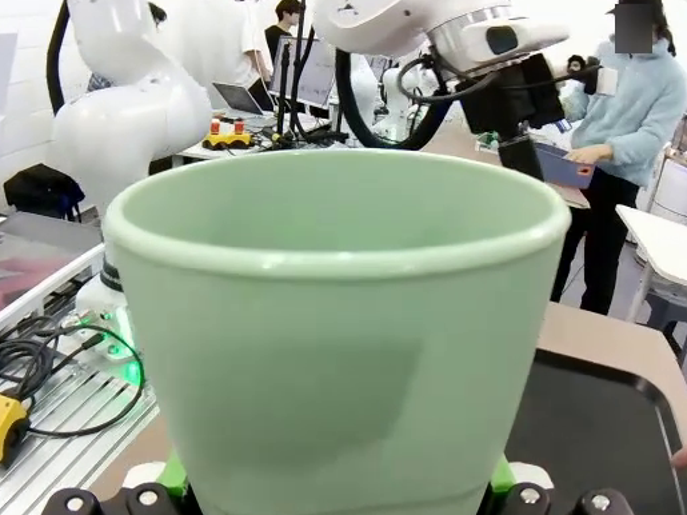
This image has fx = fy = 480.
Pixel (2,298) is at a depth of 0.68 meters.
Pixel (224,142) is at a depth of 1.74 meters.
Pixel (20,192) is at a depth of 2.12 meters.
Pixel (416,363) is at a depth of 0.06 meters.
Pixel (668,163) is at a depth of 3.03 meters.
